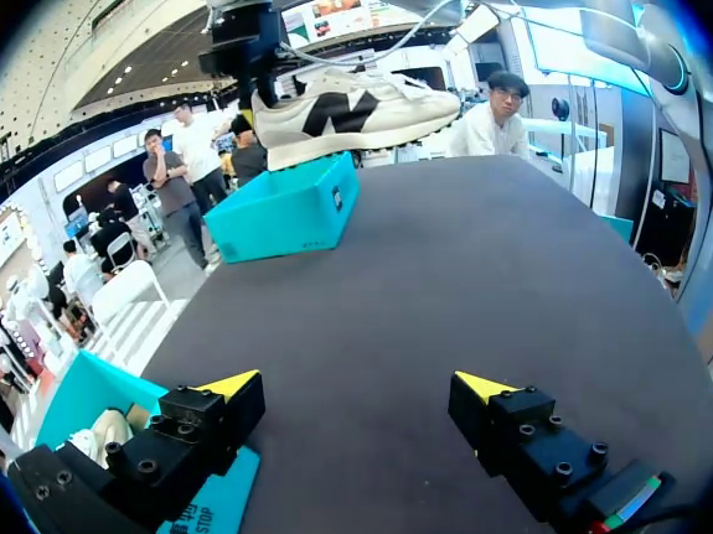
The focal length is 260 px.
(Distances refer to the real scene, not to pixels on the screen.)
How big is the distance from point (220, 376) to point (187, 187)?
2468mm

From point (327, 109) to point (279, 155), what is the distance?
0.094 meters

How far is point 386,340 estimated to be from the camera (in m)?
0.321

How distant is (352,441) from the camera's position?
219mm

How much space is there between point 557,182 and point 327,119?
0.727 m

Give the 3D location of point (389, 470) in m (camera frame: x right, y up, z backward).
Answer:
(0.031, -0.186, -0.187)

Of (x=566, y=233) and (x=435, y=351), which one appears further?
(x=566, y=233)

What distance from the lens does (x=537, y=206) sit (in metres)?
0.512

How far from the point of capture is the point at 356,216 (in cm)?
65.5

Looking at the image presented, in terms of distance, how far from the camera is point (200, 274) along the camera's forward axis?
2515 millimetres

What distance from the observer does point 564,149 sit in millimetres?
2662

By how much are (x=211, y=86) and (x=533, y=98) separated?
337.89 inches

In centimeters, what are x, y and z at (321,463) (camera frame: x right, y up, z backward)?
(-3.5, -19.3, -20.3)

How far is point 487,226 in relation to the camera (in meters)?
0.484

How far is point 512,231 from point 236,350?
1.776 feet

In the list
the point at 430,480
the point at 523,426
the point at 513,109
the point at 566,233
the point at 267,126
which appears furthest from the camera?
the point at 513,109

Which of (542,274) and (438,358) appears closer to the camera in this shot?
(438,358)

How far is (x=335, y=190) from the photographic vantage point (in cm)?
57.1

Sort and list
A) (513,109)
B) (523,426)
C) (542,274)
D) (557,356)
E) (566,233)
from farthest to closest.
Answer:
(513,109)
(566,233)
(542,274)
(557,356)
(523,426)

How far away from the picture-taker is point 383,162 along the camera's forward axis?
253.0 cm

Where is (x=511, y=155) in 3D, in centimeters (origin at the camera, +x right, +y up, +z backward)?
(64.9, 47.6, -89.3)

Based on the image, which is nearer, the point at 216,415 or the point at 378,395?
the point at 216,415

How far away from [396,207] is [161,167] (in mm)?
2259
